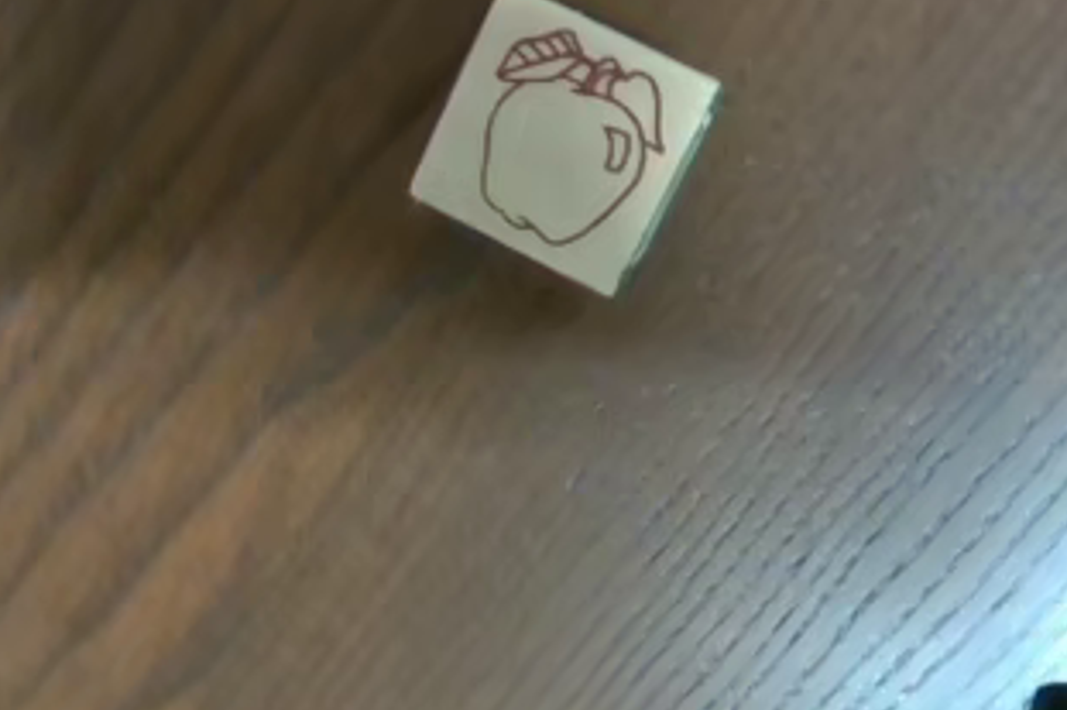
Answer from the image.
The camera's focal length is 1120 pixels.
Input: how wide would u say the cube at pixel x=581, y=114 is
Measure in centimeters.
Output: 3.0 cm.
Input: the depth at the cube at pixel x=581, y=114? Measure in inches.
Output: 5.5 in.
